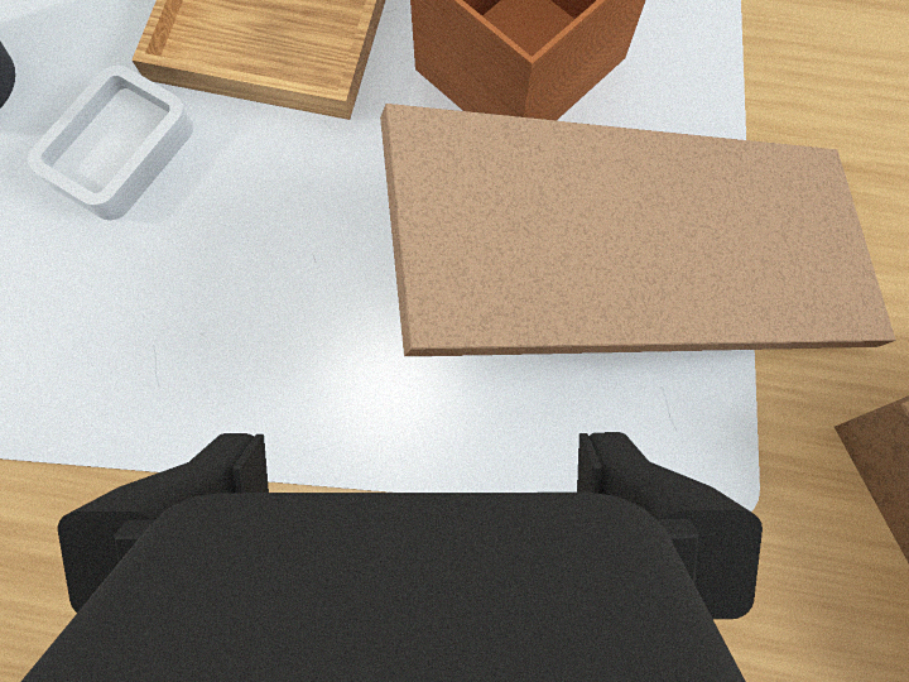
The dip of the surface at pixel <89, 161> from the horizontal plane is 0°.
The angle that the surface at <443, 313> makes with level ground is 18°.
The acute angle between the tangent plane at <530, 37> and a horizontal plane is 0°.
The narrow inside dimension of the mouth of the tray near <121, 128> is 4.0 cm.
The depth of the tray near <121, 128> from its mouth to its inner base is 1.1 cm.
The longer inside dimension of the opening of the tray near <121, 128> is 6.2 cm.
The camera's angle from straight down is 17°.
